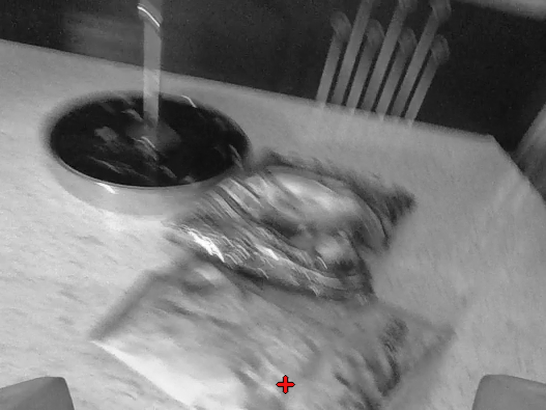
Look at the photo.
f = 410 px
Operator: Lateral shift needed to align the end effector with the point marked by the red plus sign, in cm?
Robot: right 0.7
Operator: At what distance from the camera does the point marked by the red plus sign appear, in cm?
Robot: 17.2
